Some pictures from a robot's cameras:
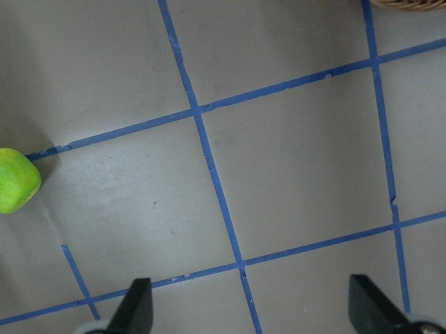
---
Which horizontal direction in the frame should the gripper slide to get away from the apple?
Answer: right
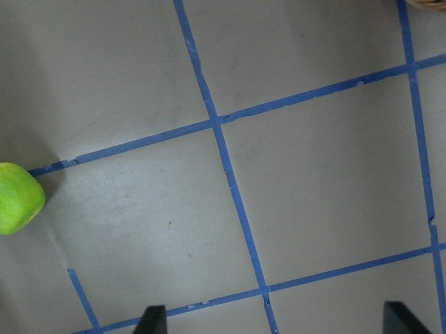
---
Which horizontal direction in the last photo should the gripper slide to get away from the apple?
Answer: right
